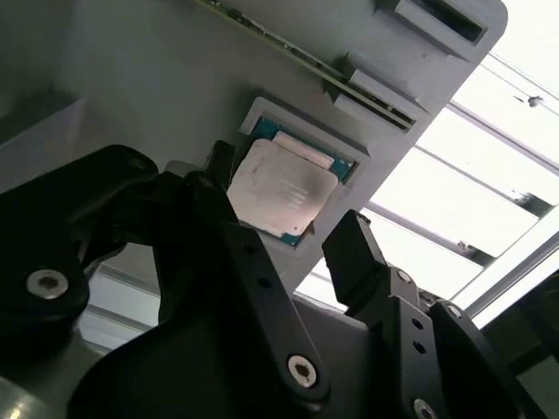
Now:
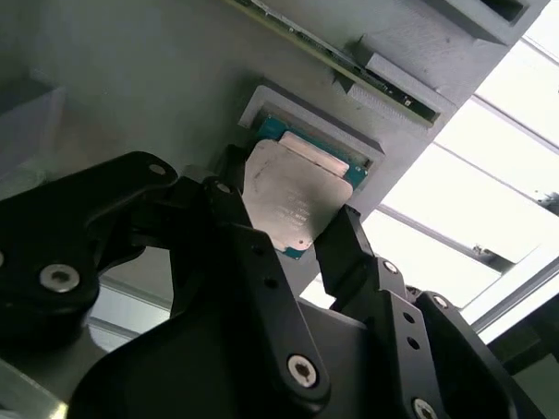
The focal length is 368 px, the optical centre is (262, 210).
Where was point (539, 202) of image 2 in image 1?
[515, 201]
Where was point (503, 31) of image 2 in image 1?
[466, 50]
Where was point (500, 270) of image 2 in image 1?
[482, 265]
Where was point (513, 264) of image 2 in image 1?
[494, 258]
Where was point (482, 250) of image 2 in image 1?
[466, 246]
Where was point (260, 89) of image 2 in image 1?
[258, 100]
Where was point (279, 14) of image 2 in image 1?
[275, 33]
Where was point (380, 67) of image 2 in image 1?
[361, 81]
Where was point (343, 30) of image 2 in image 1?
[331, 48]
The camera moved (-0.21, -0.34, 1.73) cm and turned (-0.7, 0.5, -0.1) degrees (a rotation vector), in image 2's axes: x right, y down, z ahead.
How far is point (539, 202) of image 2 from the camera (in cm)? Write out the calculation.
In image 1: (515, 201)
Lens distortion: small
With the camera's turn undone = (515, 201) rotated by (0.7, -0.5, 0.1) degrees = (510, 197)
Disparity in x = 510 - 539 = -29 px
Pixels from centre = 510 - 262 = 248 px
Depth = (focal length * move right - pixels from centre * move ahead) / disparity = (368 * (-0.21) - 248 * 1.73) / (-29) = (-77.28 - 429.04) / (-29) = -506.32 / (-29) = 17.5 cm
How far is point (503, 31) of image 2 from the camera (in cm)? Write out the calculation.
In image 1: (466, 50)
Lens distortion: small
With the camera's turn undone = (466, 50) rotated by (0.7, -0.5, 0.1) degrees = (463, 46)
Disparity in x = 463 - 503 = -40 px
Pixels from centre = 463 - 262 = 201 px
Depth = (focal length * move right - pixels from centre * move ahead) / disparity = (368 * (-0.21) - 201 * 1.73) / (-40) = (-77.28 - 347.73) / (-40) = -425.01 / (-40) = 10.6 cm
